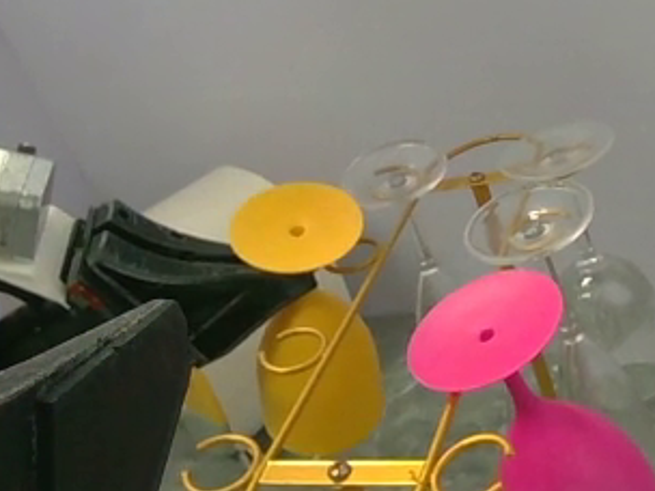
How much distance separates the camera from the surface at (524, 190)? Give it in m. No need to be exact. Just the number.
0.46
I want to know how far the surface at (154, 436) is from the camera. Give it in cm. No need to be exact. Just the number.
14
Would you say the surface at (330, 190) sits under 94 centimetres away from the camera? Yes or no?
Yes.
